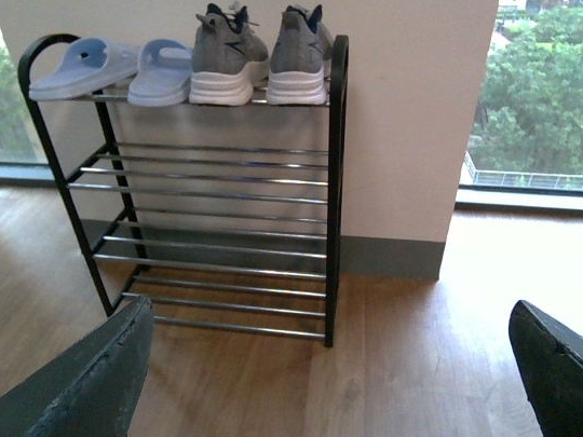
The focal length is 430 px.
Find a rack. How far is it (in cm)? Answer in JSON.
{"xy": [224, 278], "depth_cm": 107.0}
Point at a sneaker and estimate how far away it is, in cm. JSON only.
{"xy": [302, 52], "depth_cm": 57.9}
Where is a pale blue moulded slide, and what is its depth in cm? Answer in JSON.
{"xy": [161, 84], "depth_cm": 63.6}
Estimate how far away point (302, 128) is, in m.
0.889
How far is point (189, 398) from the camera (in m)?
0.814
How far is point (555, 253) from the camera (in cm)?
113.9
